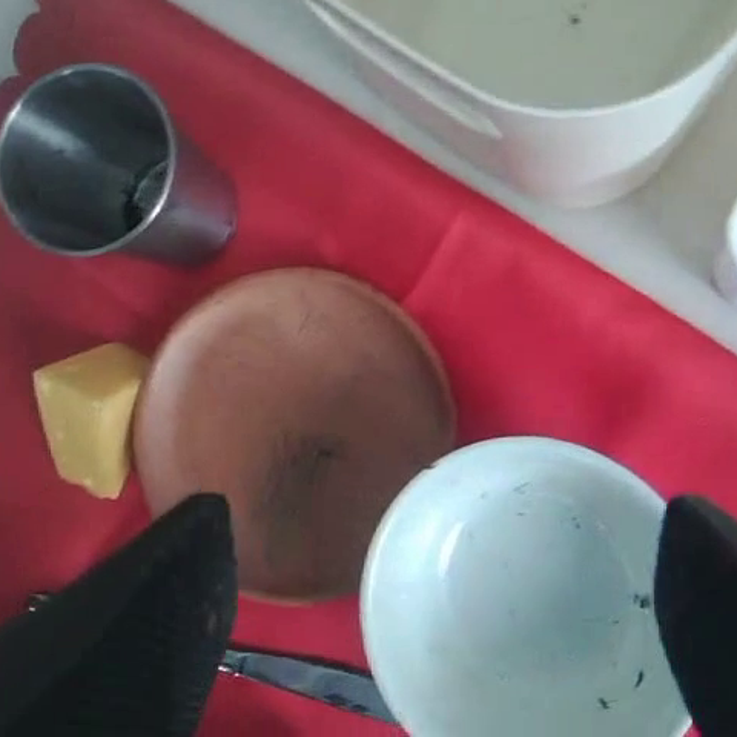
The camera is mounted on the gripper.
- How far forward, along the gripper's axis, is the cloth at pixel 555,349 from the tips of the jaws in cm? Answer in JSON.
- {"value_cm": 20.6}
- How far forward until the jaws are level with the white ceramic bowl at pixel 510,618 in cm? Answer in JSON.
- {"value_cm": 16.1}
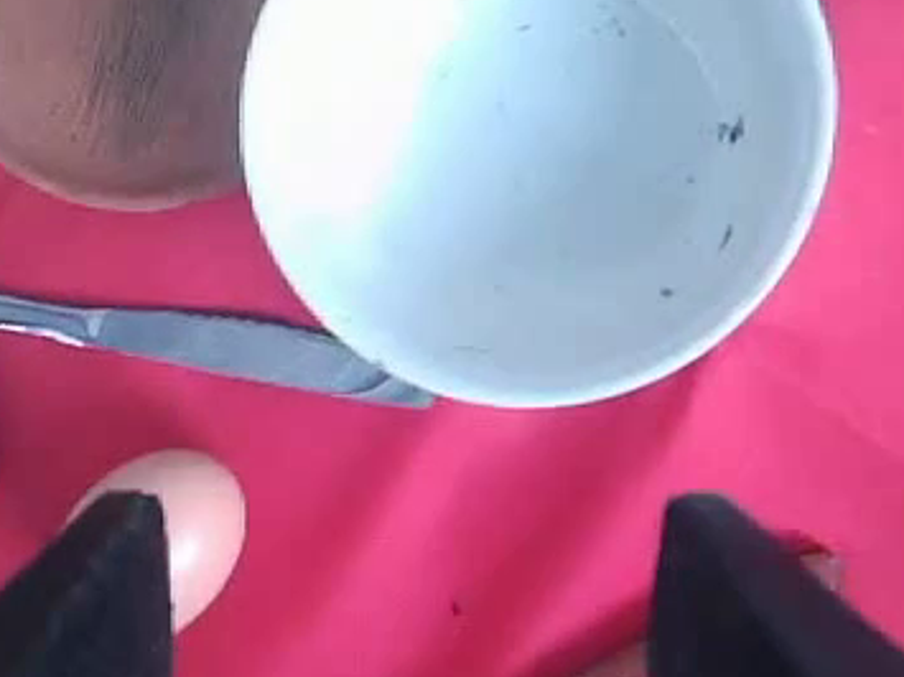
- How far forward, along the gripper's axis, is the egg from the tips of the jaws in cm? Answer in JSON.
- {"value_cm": 17.2}
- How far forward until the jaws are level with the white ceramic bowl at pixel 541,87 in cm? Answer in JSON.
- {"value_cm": 20.7}
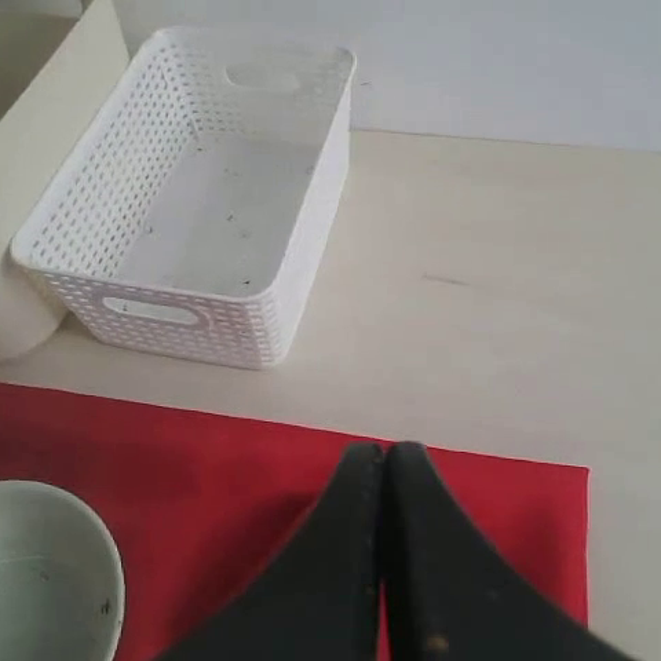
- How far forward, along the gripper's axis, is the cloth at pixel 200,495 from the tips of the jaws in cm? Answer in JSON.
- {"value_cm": 20.3}
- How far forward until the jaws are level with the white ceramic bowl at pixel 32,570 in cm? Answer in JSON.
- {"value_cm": 17.3}
